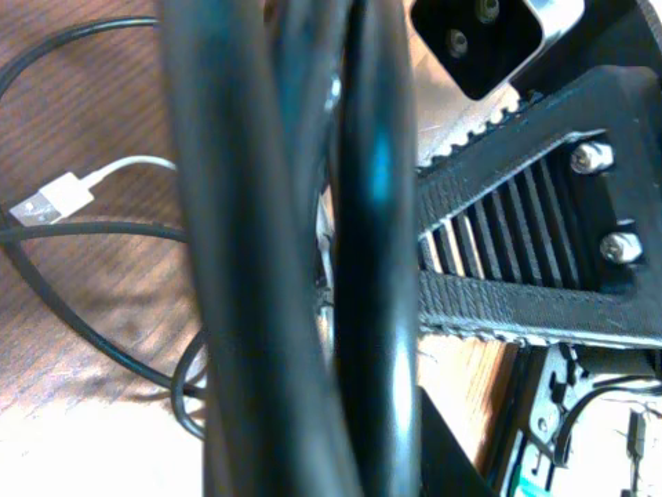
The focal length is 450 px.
Which is closer: the spot at pixel (x=145, y=36), the spot at pixel (x=430, y=376)? Of the spot at pixel (x=145, y=36) and the spot at pixel (x=430, y=376), the camera is closer to the spot at pixel (x=145, y=36).
For the log: distance between the spot at pixel (x=178, y=413) and the spot at pixel (x=87, y=417)? (in centimetres) As the crow flies, the spot at pixel (x=178, y=413) to the spot at pixel (x=87, y=417) is 3 cm.
If you measured from the camera, would the spot at pixel (x=386, y=327) or the spot at pixel (x=178, y=413) be closer? Checking the spot at pixel (x=386, y=327) against the spot at pixel (x=178, y=413), the one with less depth is the spot at pixel (x=386, y=327).
Is it the spot at pixel (x=379, y=116) or the spot at pixel (x=87, y=417) that's farther from the camera? Between the spot at pixel (x=87, y=417) and the spot at pixel (x=379, y=116), the one that lies farther from the camera is the spot at pixel (x=87, y=417).
